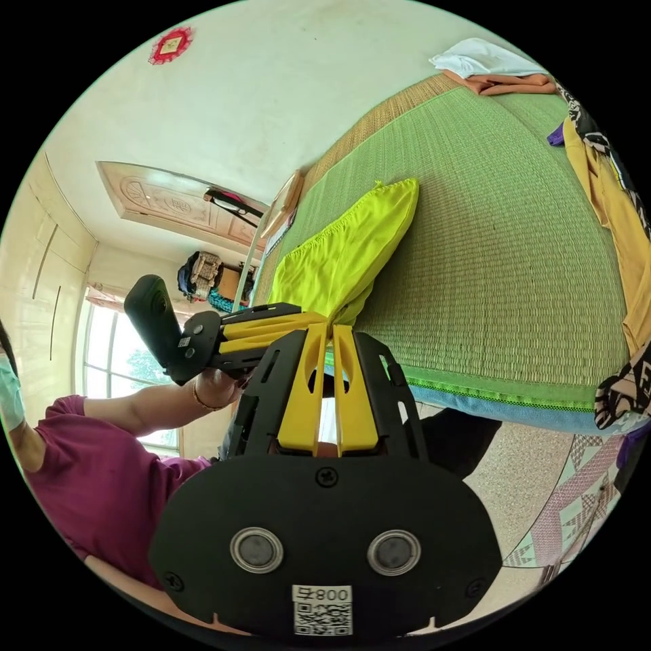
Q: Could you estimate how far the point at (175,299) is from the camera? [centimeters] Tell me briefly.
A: In camera coordinates, the point at (175,299) has a depth of 235.6 cm.
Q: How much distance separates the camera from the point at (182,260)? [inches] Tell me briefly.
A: From the lens, the point at (182,260) is about 90.0 in away.
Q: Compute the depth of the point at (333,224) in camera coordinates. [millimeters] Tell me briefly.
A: The camera sees the point at (333,224) at a depth of 456 mm.
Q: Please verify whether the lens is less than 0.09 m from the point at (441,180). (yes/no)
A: No.
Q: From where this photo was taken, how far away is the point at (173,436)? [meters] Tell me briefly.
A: In this image, the depth of the point at (173,436) is roughly 2.320 m.
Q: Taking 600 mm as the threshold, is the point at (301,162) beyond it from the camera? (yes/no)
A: Yes.
